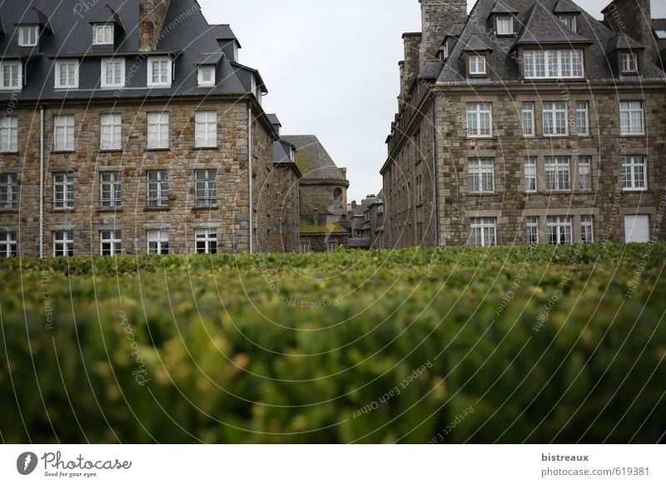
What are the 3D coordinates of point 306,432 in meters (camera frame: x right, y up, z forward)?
(-0.11, -0.82, 2.09)

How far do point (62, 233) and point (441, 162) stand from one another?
17.3 metres

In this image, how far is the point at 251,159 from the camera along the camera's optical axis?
750 inches

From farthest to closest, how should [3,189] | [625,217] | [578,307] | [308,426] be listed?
[625,217] → [3,189] → [578,307] → [308,426]

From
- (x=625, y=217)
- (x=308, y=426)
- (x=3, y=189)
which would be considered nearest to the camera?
(x=308, y=426)

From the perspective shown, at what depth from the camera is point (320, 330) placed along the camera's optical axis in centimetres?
237

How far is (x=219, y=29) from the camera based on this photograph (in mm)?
24875

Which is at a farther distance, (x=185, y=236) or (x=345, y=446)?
(x=185, y=236)

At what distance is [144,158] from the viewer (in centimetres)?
2027

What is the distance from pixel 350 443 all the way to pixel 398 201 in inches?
1192

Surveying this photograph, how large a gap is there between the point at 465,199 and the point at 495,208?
1.42 metres

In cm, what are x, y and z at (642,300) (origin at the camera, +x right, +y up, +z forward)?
(184, -34, 287)

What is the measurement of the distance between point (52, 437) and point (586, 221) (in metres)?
23.5

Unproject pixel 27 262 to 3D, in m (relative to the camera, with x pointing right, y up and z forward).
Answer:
(-3.75, -0.25, 5.92)

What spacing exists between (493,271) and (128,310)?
3.25 m

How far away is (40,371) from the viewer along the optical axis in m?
2.31

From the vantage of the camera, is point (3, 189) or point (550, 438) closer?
point (550, 438)

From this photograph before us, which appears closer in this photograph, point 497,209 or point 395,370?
point 395,370

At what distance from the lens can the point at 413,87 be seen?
25328 mm

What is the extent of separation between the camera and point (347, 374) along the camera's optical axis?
2148 mm

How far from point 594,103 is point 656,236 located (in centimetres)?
1945

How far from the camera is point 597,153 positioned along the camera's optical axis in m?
21.3

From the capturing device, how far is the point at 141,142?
2006cm
